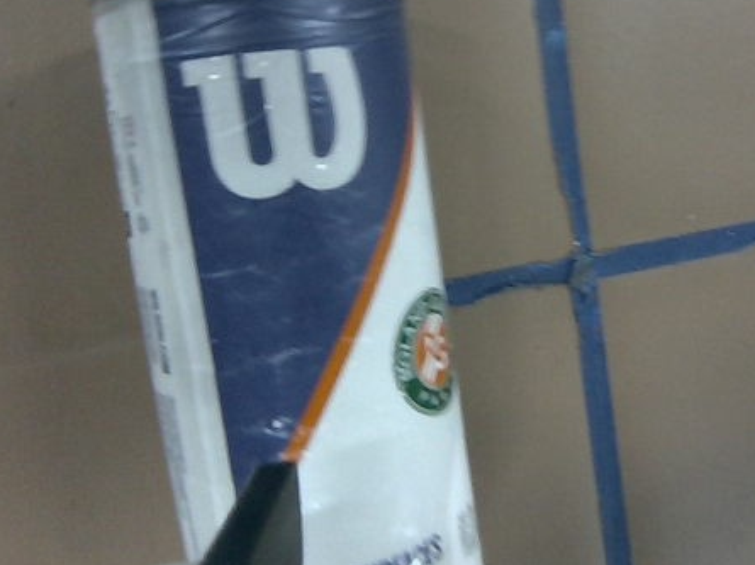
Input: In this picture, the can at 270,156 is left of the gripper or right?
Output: left
